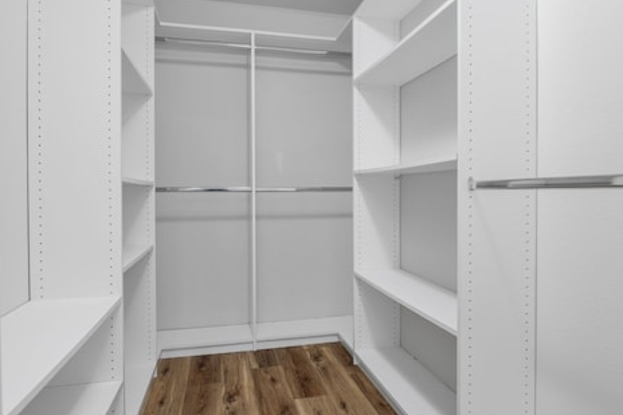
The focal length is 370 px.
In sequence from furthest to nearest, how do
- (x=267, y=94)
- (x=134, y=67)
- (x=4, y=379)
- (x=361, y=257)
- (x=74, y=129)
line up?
(x=267, y=94) → (x=361, y=257) → (x=134, y=67) → (x=74, y=129) → (x=4, y=379)

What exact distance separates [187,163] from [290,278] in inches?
42.7

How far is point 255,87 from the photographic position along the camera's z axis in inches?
101

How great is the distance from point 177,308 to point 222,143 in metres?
1.16

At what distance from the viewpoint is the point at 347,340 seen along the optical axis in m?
2.31

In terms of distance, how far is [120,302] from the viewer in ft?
4.32

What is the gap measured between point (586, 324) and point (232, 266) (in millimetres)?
2007

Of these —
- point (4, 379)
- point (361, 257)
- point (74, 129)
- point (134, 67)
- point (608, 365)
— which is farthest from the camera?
point (361, 257)

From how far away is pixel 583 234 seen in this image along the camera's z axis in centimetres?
109

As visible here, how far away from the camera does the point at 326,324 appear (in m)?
2.60

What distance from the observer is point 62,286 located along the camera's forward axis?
1271mm

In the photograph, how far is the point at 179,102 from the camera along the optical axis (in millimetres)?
2442

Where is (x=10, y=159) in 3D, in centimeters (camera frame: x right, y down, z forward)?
(-94, -15, 114)

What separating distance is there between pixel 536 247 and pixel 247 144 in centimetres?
188

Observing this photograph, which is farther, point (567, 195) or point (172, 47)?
point (172, 47)

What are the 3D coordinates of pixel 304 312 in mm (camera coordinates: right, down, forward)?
(-54, 758, 2690)

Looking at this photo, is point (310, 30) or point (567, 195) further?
point (310, 30)

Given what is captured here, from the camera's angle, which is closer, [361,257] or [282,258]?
[361,257]

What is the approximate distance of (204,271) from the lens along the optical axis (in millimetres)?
2524

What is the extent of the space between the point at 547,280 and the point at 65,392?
1660 millimetres

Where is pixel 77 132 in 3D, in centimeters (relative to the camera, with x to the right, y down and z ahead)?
(-81, -26, 126)

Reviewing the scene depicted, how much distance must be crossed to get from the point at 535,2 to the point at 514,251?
85 cm

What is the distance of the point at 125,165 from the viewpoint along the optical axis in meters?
1.85
